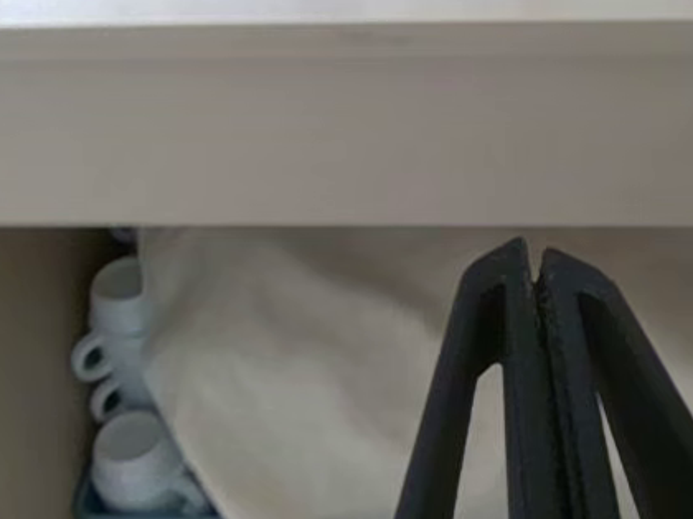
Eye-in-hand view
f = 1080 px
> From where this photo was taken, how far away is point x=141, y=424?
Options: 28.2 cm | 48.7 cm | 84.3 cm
84.3 cm
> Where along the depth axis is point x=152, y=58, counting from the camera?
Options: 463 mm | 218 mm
463 mm
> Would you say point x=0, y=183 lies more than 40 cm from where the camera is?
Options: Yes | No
Yes
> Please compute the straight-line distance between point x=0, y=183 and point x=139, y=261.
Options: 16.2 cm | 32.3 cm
32.3 cm
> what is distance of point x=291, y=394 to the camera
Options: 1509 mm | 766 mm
766 mm
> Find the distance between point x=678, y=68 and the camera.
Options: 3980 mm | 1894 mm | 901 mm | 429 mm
429 mm
